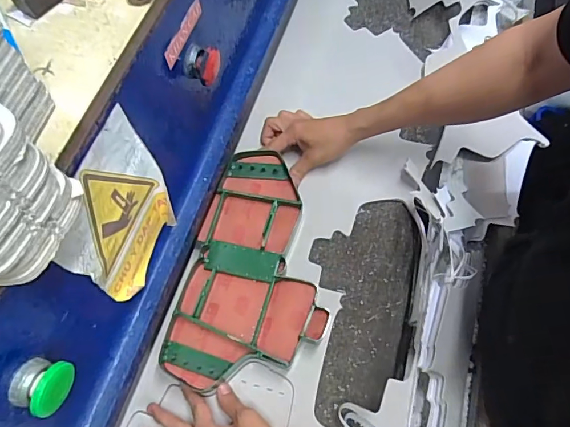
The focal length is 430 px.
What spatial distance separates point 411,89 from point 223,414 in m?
0.458

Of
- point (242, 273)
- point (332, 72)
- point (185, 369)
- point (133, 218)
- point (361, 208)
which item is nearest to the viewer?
point (133, 218)

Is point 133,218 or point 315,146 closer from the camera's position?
point 133,218

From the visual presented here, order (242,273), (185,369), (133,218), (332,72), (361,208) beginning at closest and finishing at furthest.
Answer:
1. (133,218)
2. (185,369)
3. (242,273)
4. (361,208)
5. (332,72)

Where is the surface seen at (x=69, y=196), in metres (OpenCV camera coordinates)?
(-0.138, -0.010, 0.291)

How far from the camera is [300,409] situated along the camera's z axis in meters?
0.517

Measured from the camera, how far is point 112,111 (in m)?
0.349

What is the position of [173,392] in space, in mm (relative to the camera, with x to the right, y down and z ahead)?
(-134, 218, 532)

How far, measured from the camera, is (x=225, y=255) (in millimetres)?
578

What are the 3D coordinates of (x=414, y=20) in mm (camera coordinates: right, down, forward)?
(232, -344, 765)

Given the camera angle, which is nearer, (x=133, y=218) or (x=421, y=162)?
(x=133, y=218)

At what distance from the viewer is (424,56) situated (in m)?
0.739

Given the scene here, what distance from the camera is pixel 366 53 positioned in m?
0.736

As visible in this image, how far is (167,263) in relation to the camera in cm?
49.1

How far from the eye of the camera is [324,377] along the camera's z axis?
534mm

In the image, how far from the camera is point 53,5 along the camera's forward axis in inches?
15.74

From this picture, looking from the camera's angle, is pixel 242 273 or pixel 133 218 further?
pixel 242 273

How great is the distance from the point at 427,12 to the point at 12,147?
0.728 meters

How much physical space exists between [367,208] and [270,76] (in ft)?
0.847

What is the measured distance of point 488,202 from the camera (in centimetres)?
63.1

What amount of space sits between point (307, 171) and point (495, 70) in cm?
28.1

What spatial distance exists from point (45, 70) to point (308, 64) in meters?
0.428

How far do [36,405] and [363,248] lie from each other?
41.3 centimetres
